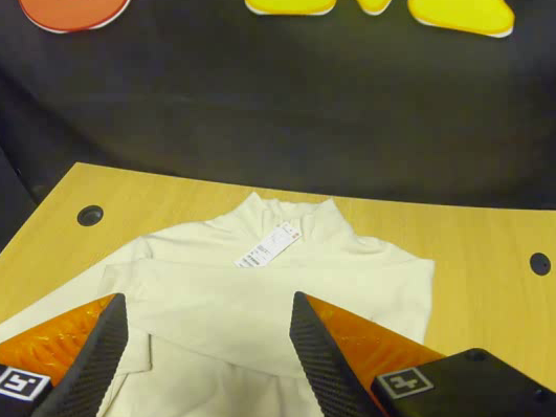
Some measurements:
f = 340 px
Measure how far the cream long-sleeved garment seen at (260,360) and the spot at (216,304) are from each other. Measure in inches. Roughly 4.5 in.
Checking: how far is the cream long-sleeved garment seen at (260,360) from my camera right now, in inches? I'd say 15.9 in.
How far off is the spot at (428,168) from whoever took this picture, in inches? It's about 21.9 in away.
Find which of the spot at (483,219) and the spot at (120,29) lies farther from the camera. The spot at (483,219) sits farther back.
